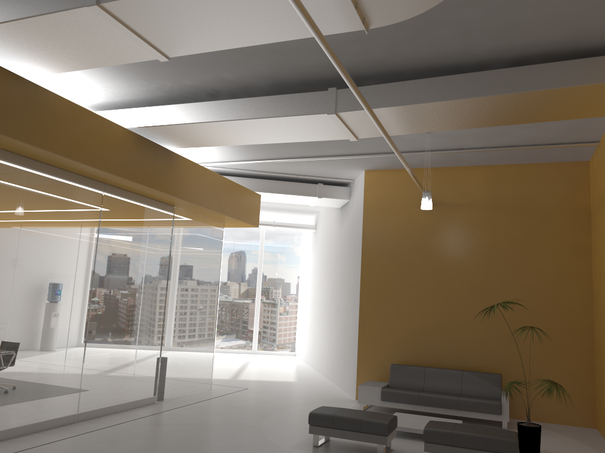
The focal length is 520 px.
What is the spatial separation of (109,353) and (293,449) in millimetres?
3114

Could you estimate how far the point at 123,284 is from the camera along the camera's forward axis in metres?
7.88

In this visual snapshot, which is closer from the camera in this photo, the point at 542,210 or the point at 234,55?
the point at 234,55

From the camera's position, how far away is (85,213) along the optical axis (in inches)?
282

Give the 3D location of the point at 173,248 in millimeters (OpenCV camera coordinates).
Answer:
(-2224, 382, 9027)

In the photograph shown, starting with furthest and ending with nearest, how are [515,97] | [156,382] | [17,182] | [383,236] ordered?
[383,236] > [156,382] > [17,182] > [515,97]

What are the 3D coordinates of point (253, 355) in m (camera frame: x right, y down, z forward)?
(-1.63, 4.26, 17.28)

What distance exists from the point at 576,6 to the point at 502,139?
3744 mm

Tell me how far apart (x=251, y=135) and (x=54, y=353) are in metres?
3.85

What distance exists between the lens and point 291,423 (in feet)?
25.2

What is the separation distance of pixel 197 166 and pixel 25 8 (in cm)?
432

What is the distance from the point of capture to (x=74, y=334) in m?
6.97

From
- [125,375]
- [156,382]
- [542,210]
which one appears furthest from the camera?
[542,210]

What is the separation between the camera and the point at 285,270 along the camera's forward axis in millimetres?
18223

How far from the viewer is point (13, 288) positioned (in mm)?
6116

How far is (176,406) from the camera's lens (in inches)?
332

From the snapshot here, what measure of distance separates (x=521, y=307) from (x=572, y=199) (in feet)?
6.89

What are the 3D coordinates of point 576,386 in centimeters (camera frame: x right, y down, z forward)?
(454, 266, 869)

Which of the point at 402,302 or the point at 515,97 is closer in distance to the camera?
the point at 515,97

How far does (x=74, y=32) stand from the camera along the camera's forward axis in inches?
192

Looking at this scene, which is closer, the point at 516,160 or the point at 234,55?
the point at 234,55

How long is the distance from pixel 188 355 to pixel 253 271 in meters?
8.65

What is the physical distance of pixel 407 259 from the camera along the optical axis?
10.0 m
